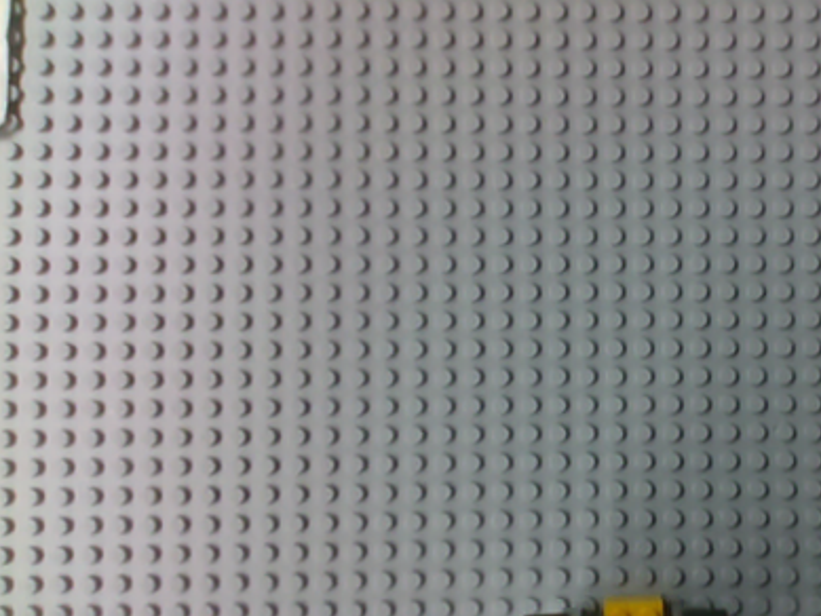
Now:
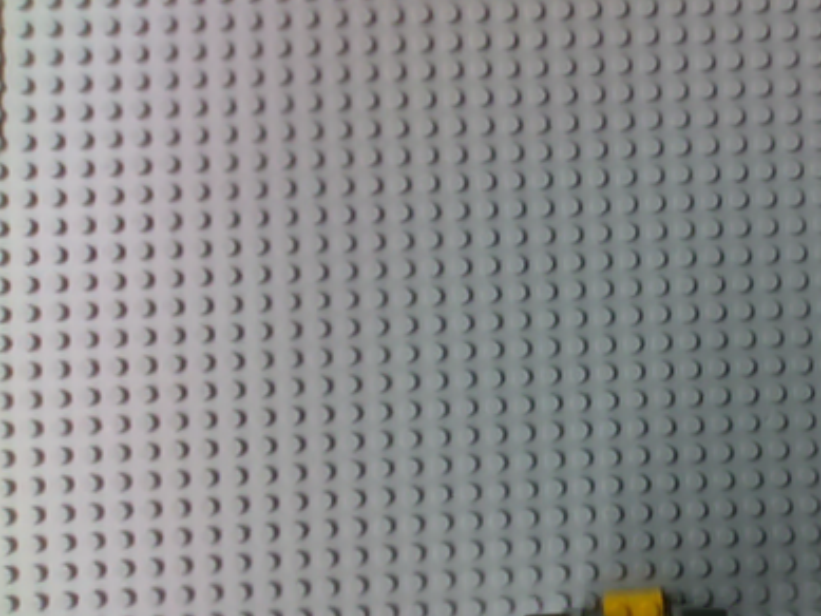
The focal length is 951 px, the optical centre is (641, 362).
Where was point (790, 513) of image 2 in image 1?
[795, 525]
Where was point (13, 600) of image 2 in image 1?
[7, 581]
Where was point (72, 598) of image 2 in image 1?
[67, 581]
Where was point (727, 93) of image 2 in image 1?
[746, 101]
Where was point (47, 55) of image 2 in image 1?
[67, 37]
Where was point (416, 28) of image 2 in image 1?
[438, 24]
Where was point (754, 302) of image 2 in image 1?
[766, 311]
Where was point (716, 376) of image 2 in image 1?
[725, 384]
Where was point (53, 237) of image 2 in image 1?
[65, 218]
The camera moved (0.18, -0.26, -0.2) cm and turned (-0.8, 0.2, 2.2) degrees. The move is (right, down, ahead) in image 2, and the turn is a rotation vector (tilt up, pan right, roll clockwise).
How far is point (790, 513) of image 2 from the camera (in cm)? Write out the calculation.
Match in image 1: (795, 525)
Lens distortion: small
With the camera's turn undone = (795, 525) rotated by (0.8, -0.2, -2.2) degrees = (797, 505)
Parallax in y = 505 - 513 = -8 px, too small to triangulate
Depth ≈ 27.0 cm
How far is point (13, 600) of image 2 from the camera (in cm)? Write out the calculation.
Match in image 1: (7, 581)
Lens distortion: small
With the camera's turn undone = (7, 581) rotated by (0.8, -0.2, -2.2) degrees = (13, 592)
Parallax in y = 592 - 600 = -8 px, too small to triangulate
Depth ≈ 26.1 cm
